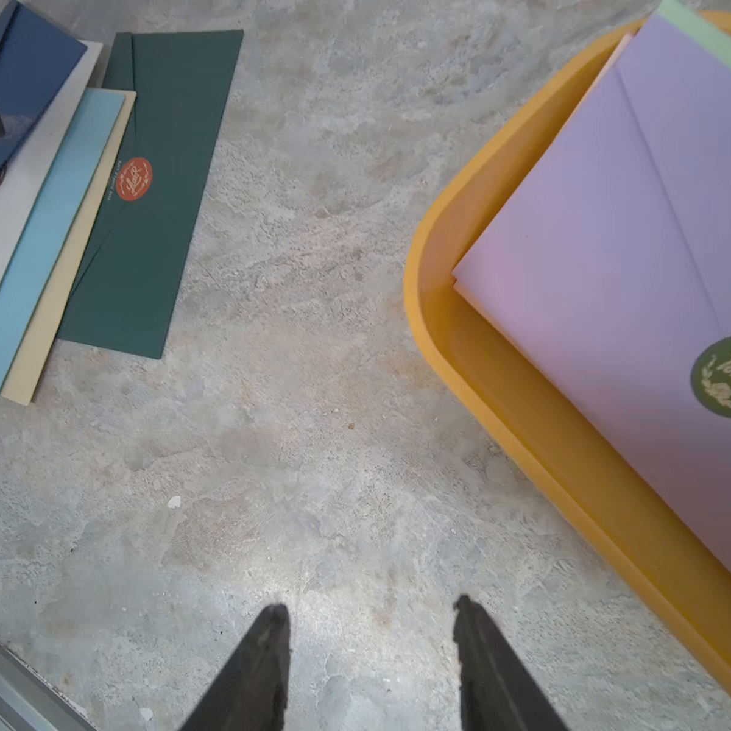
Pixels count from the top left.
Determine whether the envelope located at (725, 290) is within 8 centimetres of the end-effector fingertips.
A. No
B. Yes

A. No

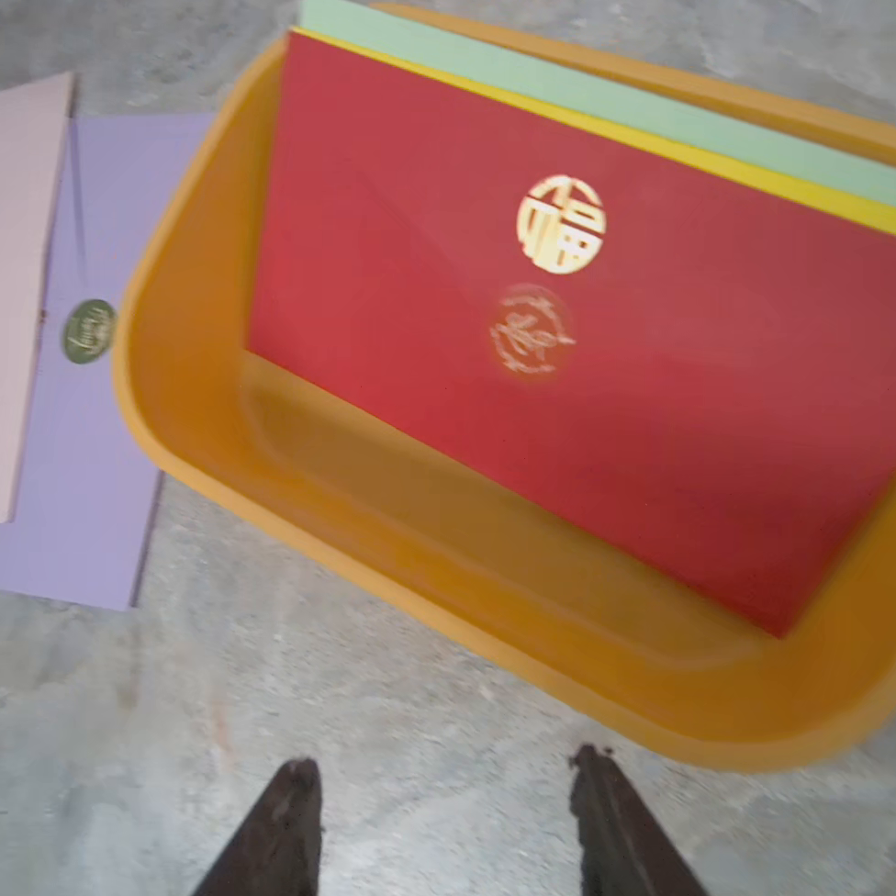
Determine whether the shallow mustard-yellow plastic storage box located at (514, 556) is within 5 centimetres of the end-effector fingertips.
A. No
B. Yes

A. No

